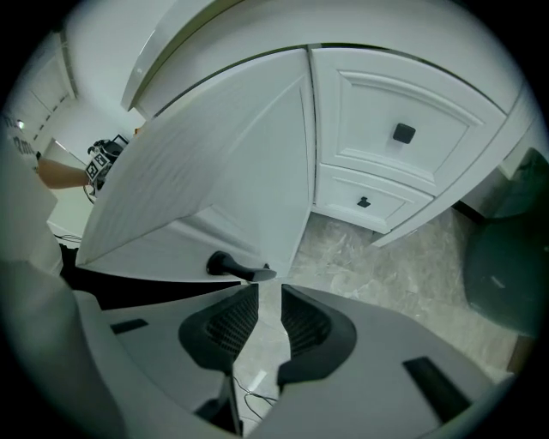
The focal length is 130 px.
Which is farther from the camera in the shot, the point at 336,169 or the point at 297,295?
the point at 336,169

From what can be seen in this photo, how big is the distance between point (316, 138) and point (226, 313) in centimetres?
28.8

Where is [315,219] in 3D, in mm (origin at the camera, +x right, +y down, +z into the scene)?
(213, -7, 636)

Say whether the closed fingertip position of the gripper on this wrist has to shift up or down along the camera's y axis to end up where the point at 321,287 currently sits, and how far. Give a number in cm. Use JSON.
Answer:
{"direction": "down", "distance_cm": 25.8}

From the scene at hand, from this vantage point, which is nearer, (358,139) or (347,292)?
(358,139)

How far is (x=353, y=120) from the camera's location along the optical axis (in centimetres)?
15.3

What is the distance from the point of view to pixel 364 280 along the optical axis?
0.504m

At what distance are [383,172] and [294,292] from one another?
27.8cm

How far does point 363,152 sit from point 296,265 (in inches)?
20.76

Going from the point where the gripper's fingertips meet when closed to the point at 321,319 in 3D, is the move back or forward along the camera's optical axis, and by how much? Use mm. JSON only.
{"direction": "back", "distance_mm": 46}

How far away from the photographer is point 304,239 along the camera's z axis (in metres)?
0.618

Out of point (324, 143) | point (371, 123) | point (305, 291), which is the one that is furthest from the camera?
point (324, 143)

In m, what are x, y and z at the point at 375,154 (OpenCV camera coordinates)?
(0.185, -0.119, 0.184)

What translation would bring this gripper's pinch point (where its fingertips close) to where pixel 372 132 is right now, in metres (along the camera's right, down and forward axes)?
(0.167, -0.195, 0.047)

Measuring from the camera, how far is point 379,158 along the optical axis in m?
0.184

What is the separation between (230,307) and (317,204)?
16.31 inches

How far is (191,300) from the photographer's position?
67 millimetres

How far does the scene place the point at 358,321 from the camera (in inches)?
1.86

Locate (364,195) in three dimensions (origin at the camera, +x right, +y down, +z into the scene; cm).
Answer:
(23.3, -6.5, 28.5)

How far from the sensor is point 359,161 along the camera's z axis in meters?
0.212

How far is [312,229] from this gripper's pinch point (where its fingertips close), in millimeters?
557

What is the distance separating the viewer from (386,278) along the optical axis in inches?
18.98

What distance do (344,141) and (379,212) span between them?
0.245 m

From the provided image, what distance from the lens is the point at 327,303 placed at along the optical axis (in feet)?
0.224

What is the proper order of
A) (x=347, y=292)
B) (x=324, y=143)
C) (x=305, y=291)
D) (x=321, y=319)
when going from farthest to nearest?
(x=347, y=292) → (x=324, y=143) → (x=305, y=291) → (x=321, y=319)

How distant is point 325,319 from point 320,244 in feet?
1.897

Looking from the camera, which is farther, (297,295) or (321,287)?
(321,287)
